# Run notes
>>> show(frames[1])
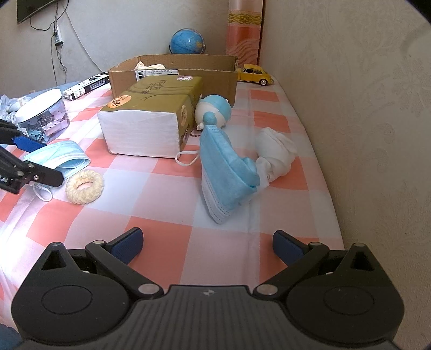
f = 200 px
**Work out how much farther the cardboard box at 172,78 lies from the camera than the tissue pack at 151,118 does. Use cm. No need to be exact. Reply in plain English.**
My estimate is 7 centimetres.

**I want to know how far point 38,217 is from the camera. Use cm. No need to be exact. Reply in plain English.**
The depth is 15 centimetres.

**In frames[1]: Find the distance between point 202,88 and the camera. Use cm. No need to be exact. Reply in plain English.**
Approximately 29 centimetres.

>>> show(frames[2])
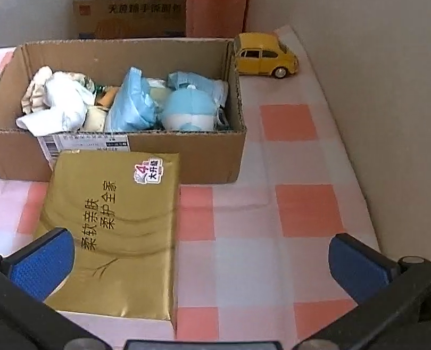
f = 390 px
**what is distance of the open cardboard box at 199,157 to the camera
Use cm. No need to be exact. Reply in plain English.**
Somewhere near 32 centimetres.

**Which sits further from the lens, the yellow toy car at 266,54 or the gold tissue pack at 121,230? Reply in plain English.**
The yellow toy car sits farther back.

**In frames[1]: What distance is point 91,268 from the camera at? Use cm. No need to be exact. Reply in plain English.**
Approximately 7 centimetres.

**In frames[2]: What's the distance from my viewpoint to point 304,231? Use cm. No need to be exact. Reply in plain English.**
Its depth is about 32 centimetres.

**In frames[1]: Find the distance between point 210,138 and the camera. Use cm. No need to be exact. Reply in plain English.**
17 centimetres or so.

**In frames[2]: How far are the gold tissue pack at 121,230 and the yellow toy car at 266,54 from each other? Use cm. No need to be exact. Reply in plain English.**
Around 29 centimetres, point to point.

